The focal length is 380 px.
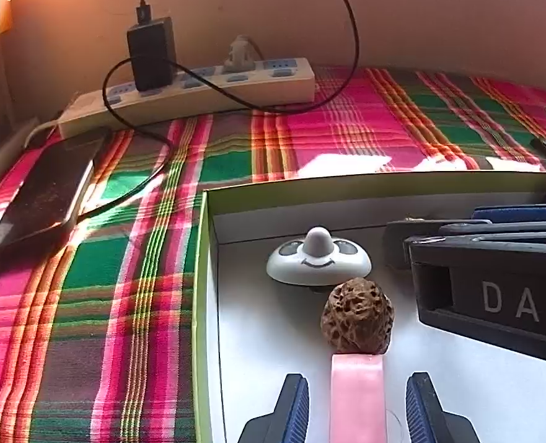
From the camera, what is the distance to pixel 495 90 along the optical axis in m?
0.399

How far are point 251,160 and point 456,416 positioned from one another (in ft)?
0.701

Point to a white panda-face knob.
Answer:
(318, 259)

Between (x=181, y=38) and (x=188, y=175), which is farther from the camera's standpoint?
(x=181, y=38)

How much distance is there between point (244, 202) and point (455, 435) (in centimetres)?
13.9

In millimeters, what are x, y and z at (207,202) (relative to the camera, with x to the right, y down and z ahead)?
(-31, -9, 176)

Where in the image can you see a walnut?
(357, 323)

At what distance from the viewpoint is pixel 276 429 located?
0.279 feet

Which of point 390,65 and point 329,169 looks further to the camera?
point 390,65

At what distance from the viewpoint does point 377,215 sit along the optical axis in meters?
0.195

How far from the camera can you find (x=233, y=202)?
0.603 ft

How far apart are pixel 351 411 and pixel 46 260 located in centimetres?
20.1

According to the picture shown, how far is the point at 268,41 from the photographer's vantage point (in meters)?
0.427

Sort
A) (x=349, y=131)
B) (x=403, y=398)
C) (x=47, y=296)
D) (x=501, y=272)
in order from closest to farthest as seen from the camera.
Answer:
(x=501, y=272) < (x=403, y=398) < (x=47, y=296) < (x=349, y=131)

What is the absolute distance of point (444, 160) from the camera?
0.257 meters

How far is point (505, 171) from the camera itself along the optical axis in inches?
7.17

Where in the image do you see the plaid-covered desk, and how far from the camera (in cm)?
(45,336), 16.7 cm

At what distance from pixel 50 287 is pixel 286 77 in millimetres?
259

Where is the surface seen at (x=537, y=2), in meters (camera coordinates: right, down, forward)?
(0.318, -0.316, 0.358)

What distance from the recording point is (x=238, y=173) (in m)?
0.254
